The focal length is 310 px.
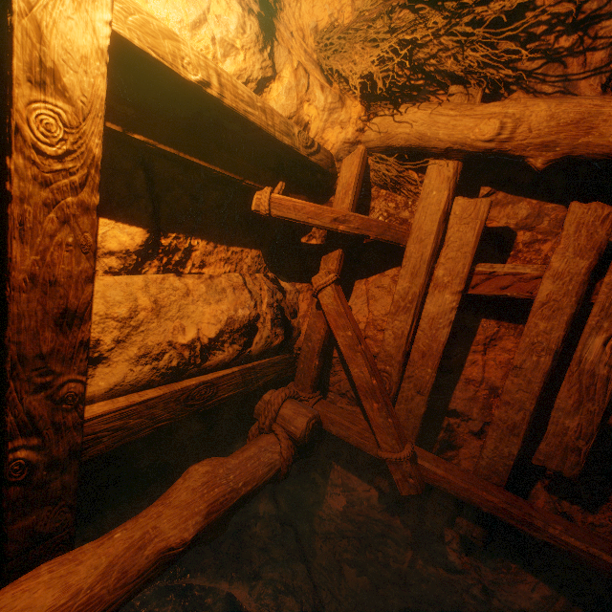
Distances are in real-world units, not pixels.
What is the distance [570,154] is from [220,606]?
20.6ft

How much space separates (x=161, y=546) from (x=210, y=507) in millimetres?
338

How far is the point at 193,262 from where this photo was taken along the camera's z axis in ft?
7.50

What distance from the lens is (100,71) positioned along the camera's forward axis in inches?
45.1

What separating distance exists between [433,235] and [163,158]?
2.02 metres

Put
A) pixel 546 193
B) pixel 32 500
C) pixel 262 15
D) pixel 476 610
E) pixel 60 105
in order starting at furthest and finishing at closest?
1. pixel 476 610
2. pixel 546 193
3. pixel 262 15
4. pixel 32 500
5. pixel 60 105

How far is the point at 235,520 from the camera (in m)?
4.05

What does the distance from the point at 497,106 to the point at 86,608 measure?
3494 millimetres

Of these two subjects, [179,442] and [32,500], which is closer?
[32,500]

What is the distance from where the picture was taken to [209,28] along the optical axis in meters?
1.82

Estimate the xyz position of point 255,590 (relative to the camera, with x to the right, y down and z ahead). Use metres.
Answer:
(-0.64, 3.64, 3.91)

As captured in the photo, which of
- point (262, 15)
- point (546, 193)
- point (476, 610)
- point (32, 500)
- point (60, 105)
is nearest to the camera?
point (60, 105)

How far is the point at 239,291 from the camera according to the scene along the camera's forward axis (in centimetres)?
257

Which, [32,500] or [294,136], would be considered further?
[294,136]

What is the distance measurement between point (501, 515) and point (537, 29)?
3.57m

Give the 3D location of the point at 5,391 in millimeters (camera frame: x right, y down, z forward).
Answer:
(-1164, 331, 1185)

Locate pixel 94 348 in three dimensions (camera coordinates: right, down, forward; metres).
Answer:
(-1.15, 0.23, 1.66)

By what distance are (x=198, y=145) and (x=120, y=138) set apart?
0.42 meters

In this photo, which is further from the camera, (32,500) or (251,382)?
(251,382)

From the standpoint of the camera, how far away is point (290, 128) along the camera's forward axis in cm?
213

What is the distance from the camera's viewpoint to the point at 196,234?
2.22 metres

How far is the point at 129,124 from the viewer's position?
147cm

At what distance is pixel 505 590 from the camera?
8.19 feet
